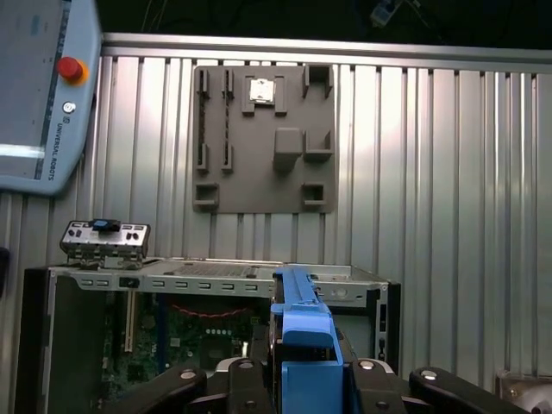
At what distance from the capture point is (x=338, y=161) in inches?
19.76

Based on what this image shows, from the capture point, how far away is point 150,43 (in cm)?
50.5

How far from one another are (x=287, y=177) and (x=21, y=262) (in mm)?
406

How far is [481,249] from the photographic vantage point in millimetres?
498

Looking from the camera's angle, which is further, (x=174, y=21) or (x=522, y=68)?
(x=174, y=21)

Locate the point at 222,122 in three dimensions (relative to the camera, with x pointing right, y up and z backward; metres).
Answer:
(-0.078, 0.129, -0.491)

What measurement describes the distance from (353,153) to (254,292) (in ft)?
0.91

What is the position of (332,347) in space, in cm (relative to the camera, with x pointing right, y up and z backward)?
(2.1, -5.0, -12.5)

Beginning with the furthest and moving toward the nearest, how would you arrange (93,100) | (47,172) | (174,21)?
(174,21)
(93,100)
(47,172)

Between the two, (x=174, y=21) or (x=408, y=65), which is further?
(x=174, y=21)

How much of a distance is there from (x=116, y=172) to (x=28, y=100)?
15.0 centimetres

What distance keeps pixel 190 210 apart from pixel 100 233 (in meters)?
0.15

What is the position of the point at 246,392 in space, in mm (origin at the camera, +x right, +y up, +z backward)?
(-9, -52, -97)

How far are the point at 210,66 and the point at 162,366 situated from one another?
17.01 inches

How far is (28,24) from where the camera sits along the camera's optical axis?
46.9 centimetres

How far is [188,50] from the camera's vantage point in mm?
504

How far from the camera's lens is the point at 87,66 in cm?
46.6

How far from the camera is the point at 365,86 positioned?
506 mm

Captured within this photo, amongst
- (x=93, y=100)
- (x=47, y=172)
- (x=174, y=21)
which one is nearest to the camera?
(x=47, y=172)

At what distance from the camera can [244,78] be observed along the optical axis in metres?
0.49

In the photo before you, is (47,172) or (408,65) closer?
(47,172)

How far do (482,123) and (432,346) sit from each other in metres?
0.34

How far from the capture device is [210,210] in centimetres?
49.1
